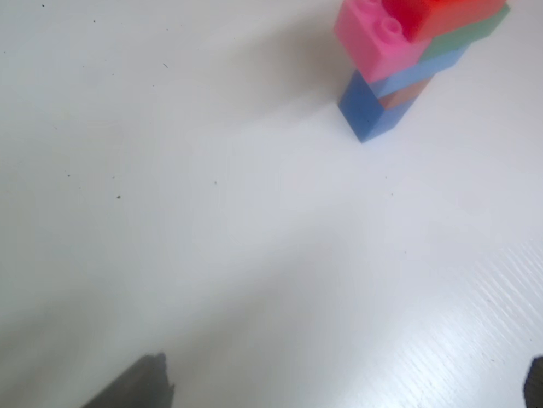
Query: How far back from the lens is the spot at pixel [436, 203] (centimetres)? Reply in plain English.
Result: Around 22.4 centimeters.
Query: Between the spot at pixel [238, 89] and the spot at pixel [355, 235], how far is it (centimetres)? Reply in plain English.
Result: It's about 11.0 centimeters.
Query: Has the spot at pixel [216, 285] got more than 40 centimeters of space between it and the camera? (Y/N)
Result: N
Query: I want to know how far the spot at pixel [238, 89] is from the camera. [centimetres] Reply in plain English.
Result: It's roughly 23.1 centimeters from the lens.
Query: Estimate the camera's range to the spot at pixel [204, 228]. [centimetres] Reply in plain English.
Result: I'd estimate 20.1 centimeters.
